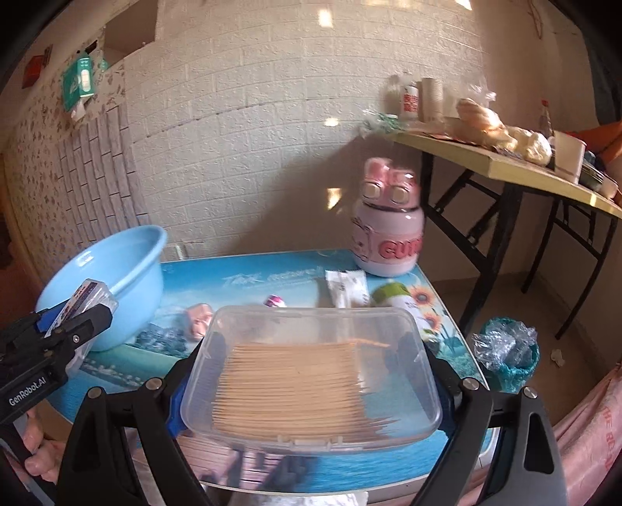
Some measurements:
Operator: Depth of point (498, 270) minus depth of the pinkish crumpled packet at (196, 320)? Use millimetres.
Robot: 146 millimeters
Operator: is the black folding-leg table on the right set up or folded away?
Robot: it's set up and standing, with things piled on top.
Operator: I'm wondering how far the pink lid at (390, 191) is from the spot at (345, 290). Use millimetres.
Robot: 130 millimeters
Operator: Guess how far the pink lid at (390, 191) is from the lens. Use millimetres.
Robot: 266 millimeters
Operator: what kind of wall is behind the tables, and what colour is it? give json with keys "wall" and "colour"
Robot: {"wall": "brick-patterned", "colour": "white"}
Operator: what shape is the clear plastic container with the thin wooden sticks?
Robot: rectangular with rounded corners
